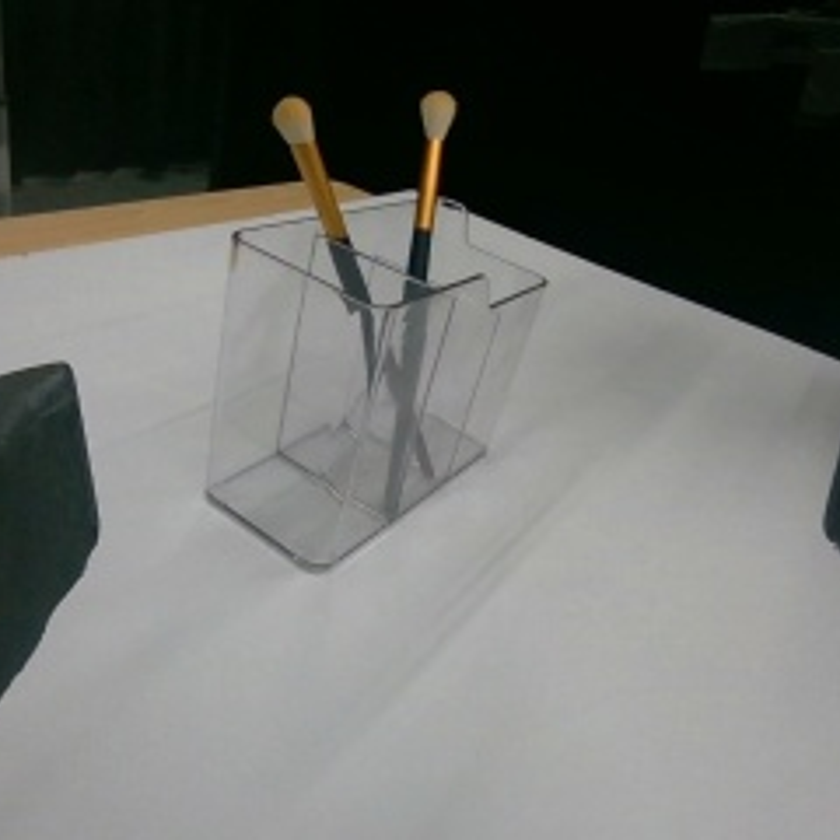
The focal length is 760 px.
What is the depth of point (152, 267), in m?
0.452
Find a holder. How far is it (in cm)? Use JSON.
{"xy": [372, 355], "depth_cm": 22.1}
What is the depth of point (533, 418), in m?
0.399
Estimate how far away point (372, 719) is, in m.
0.218
